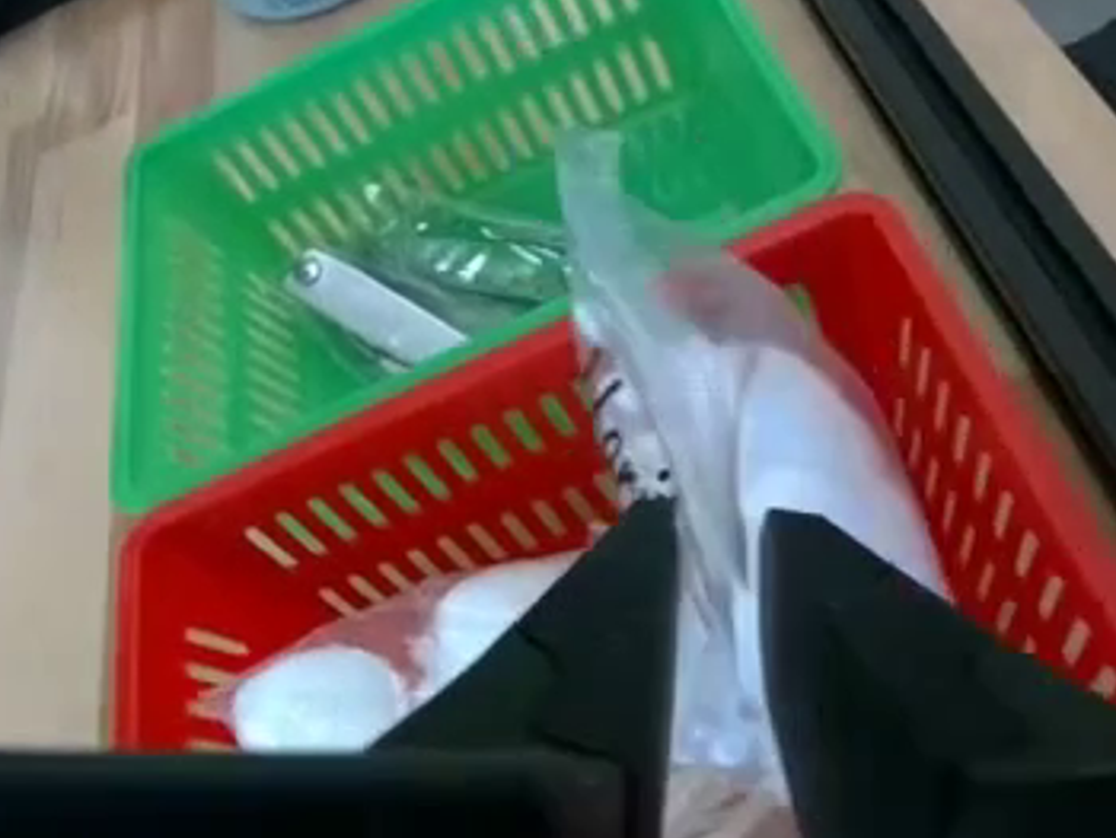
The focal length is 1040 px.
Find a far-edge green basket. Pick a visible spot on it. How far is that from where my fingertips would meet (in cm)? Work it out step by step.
Where the fingertips would meet: at (719, 538), depth ≈ 10.9 cm
Far-edge green basket: at (594, 30), depth ≈ 26.3 cm
Ahead = object depth - fingertip depth = 26.3 - 10.9 = 15.4 cm
Right of the fingertips ≈ -1.7 cm
Down from the fingertips ≈ -10.3 cm
Straight-line distance = √(ahead² + right² + down²) = √(15.4² + (-1.7)² + (-10.3)²) = 18.6 cm
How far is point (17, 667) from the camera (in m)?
0.262
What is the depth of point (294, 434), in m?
0.191
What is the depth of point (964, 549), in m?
0.180
